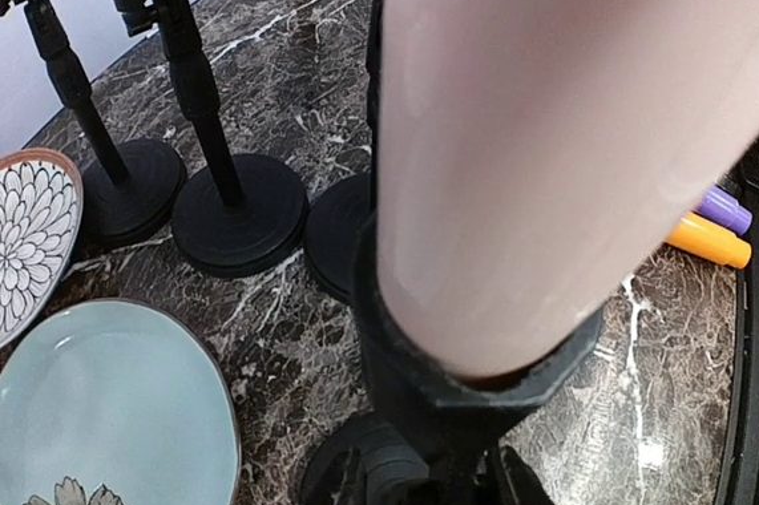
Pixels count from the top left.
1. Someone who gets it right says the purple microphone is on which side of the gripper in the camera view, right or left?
right
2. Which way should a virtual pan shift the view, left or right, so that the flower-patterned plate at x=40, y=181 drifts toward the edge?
right
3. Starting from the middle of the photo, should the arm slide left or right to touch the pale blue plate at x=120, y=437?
left
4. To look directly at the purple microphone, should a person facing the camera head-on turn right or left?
left
